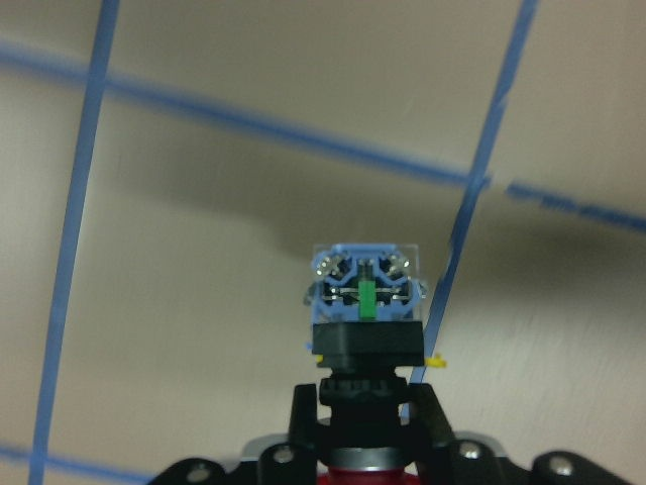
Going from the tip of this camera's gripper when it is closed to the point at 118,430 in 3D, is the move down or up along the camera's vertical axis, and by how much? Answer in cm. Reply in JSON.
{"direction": "down", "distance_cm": 6.9}

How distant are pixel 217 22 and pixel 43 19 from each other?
0.10m

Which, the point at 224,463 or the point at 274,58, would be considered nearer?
the point at 274,58

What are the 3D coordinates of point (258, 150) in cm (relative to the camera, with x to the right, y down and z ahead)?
(-4.3, -6.0, 29.9)

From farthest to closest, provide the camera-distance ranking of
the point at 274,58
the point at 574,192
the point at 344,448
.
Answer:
the point at 574,192 > the point at 274,58 > the point at 344,448

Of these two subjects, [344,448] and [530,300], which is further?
[530,300]

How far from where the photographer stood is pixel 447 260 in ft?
1.03

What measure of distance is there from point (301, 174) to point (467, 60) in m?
0.13

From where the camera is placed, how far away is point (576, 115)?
1.011 ft

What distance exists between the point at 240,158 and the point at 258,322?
109 mm

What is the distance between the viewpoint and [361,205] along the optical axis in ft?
1.01

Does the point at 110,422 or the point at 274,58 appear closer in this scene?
the point at 274,58

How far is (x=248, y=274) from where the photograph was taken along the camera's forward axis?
1.015ft

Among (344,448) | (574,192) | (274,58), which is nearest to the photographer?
(344,448)

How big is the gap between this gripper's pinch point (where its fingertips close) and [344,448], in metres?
0.03

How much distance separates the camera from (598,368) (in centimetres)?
33.1

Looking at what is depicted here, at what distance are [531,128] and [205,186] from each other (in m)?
0.22

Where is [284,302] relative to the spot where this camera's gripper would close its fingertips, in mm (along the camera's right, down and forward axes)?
(-40, -18, 153)

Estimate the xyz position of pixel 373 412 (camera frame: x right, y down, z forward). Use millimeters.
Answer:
(14, 50, 139)

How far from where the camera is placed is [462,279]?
31.8 centimetres

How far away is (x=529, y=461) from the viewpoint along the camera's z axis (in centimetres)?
33.6

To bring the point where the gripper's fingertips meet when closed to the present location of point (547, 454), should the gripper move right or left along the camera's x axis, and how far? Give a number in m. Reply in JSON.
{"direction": "right", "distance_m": 0.040}

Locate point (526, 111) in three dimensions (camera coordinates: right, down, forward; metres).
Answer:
(0.131, -0.087, 0.306)

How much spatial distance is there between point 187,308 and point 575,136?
28.1 centimetres

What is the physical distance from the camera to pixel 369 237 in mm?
310

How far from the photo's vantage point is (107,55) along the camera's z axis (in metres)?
0.29

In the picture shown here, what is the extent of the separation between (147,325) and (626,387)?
0.34 metres
